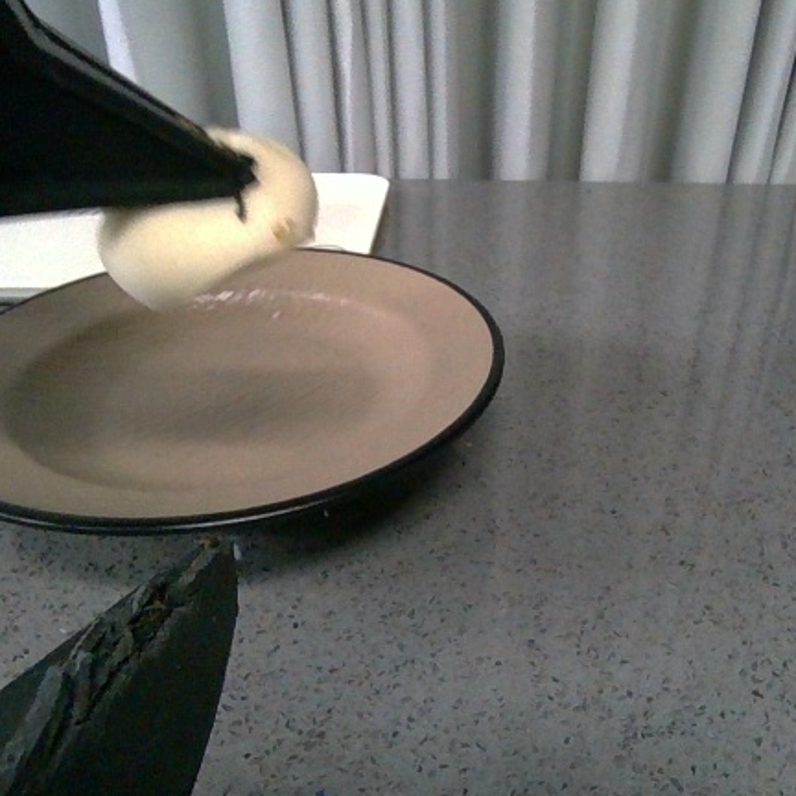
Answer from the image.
If the cream-white bun were slid straight up to the top edge of the photo, would it still be in the right half?
1) yes
2) no
Answer:
2
If you cut the photo in half but wanted to keep the cream-white bun, which half would you throw away, right or left?
1) right
2) left
Answer:
1
